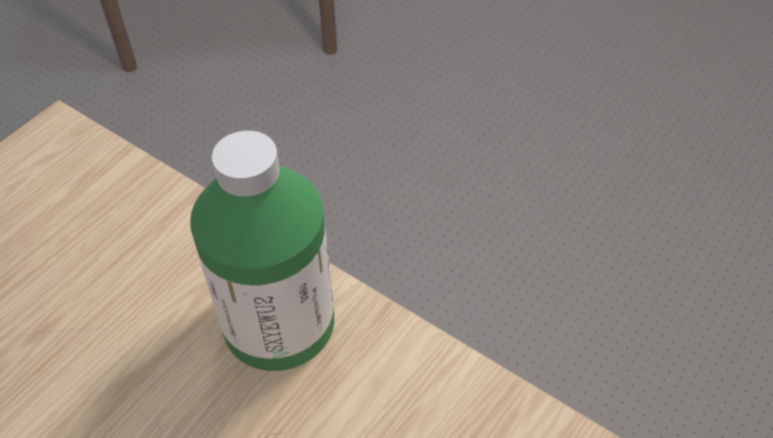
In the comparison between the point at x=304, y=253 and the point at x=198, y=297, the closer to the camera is the point at x=304, y=253.
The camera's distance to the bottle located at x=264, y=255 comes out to 41 cm.
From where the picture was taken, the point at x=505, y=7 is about 171 cm away.
